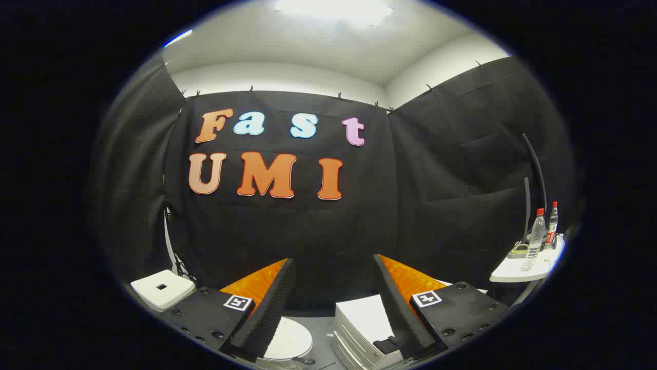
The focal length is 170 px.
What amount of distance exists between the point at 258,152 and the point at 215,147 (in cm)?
38.0

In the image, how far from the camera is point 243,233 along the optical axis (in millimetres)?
1029

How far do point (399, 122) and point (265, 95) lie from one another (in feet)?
3.997

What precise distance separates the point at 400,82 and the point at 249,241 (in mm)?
2730

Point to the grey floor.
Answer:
(323, 329)

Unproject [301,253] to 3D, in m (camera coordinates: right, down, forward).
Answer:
(-0.238, 0.552, 1.117)

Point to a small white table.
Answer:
(513, 270)

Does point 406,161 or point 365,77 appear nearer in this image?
point 406,161

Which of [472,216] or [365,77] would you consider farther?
[365,77]

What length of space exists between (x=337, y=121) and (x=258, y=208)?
0.991 m

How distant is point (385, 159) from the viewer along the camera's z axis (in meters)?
1.325

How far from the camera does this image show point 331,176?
1198 millimetres

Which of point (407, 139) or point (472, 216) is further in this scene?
point (407, 139)

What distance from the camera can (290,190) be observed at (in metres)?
1.122

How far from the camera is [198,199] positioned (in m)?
0.950

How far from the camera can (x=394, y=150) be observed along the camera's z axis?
1358mm

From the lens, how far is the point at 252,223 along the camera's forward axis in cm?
104.9

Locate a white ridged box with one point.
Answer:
(359, 321)

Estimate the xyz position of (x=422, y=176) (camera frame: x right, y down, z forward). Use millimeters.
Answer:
(666, -100, 1104)

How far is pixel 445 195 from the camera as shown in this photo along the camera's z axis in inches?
36.48
